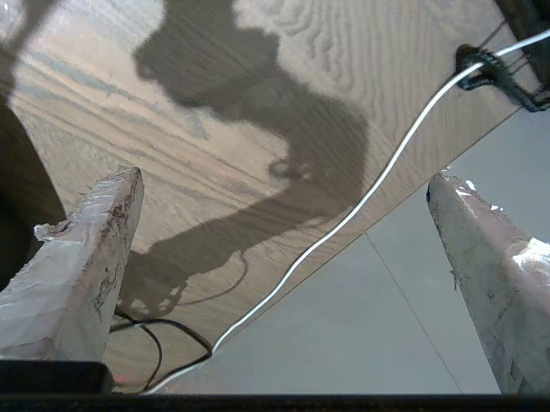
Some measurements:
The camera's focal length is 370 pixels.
Q: checking depth order, point 237,63 or point 480,96 nearer the camera? Answer in a sentence.
A: Point 237,63 is closer to the camera.
Q: How far away from the viewer does point 178,169 sit? Tell me briefly.
A: 52.7cm or so.
Q: From this vantage point, how far off is point 329,339? Tell me briefly.
A: Around 68.0cm.
Q: What depth would a depth sensor at the camera report for point 54,99? Tell me briefly.
A: Looks like 42.2cm.
Q: How far is point 259,251 from me, looking through this camera? Answer in a sentence.
A: It's 67.9cm away.
Q: What's the distance between point 259,251 and point 329,339? Tell me briefly.
A: Somewhere around 20.2cm.
Q: Camera-to-point 469,21 range? Tell me briefly.
A: About 49.3cm.
